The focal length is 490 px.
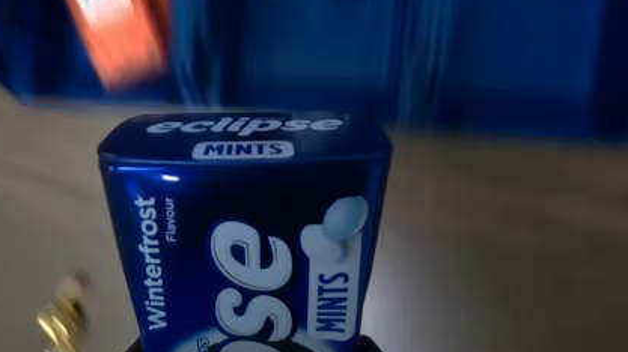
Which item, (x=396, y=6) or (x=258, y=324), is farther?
(x=396, y=6)

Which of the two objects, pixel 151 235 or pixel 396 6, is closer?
pixel 151 235

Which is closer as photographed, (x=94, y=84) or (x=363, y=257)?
(x=363, y=257)

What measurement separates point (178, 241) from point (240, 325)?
1.5 cm

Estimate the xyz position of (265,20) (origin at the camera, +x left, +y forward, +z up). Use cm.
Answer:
(2.6, 26.6, 8.4)

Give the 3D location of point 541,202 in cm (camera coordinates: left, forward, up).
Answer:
(-11.9, 27.3, -1.4)

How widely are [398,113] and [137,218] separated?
192 mm

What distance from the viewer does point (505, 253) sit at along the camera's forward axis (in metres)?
0.275

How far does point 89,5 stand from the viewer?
0.225 m

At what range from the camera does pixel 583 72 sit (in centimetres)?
26.2

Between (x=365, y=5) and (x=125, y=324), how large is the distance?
228mm

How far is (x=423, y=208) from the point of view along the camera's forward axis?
0.275 m

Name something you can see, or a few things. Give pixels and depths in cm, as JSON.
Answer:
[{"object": "tray", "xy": [539, 78], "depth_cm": 26.4}, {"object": "dark blue mint tin", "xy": [246, 273], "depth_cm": 6.2}]

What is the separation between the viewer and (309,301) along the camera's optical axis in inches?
2.55

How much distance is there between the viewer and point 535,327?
0.910 ft

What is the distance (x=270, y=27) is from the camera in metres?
0.266

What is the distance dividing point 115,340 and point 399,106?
0.214 m

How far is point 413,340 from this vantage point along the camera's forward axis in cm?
28.0
